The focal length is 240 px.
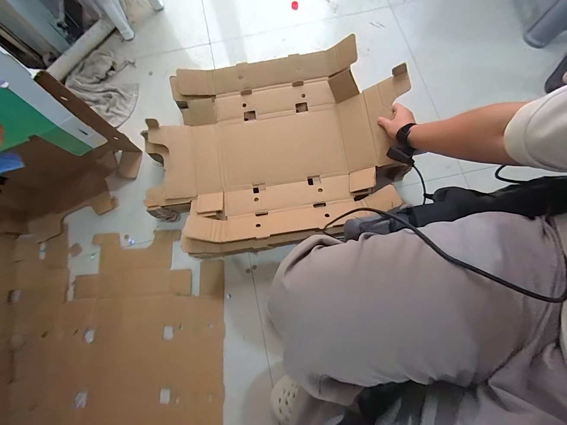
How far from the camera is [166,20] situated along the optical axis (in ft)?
3.939

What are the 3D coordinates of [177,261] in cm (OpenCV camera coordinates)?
(-35.6, 16.3, 81.4)

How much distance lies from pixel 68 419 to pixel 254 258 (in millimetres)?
722

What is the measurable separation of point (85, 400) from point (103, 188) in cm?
77.1

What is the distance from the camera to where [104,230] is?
0.877 m

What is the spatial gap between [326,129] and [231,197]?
0.387 metres

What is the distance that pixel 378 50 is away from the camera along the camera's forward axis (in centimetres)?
105.5

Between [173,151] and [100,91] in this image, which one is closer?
[173,151]

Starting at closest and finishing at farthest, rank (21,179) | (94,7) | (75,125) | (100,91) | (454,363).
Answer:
1. (454,363)
2. (75,125)
3. (21,179)
4. (100,91)
5. (94,7)

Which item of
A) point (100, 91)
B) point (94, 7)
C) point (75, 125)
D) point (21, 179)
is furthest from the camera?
point (94, 7)

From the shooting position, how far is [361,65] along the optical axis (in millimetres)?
1058

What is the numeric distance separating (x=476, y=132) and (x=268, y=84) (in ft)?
2.160

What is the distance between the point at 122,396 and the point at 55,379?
217mm

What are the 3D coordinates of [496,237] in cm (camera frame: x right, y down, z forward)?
(25.3, 3.0, 28.9)

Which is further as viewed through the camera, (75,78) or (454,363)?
(75,78)

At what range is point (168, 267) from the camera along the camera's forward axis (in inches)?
32.75

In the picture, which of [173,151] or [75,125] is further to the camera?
[173,151]

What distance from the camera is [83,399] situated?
2.430 feet

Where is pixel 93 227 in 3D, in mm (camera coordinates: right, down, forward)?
(-691, 56, 882)

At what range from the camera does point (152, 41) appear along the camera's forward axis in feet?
3.687

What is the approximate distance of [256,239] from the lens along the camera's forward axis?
67.3 cm

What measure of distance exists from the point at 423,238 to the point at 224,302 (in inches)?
25.68

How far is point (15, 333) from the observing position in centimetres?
78.5
